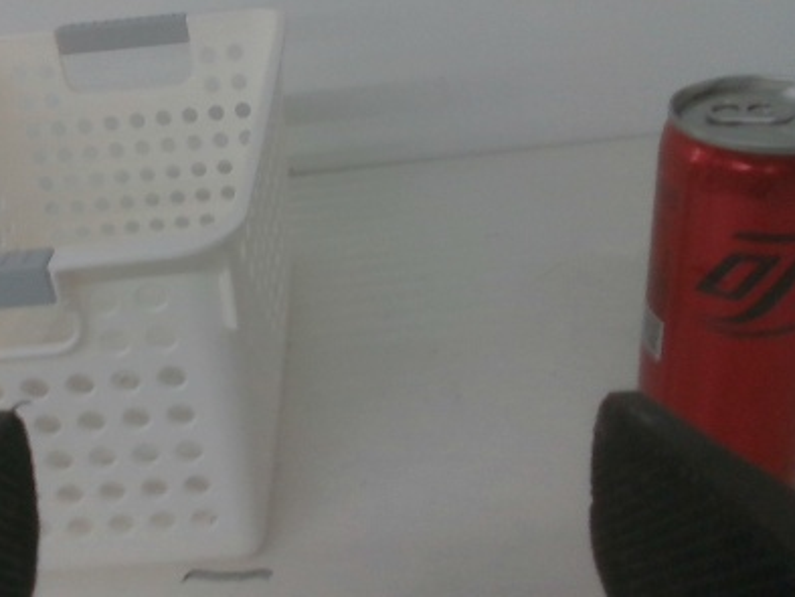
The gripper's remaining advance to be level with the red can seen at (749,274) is 14 cm.
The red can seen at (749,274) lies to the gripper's right.
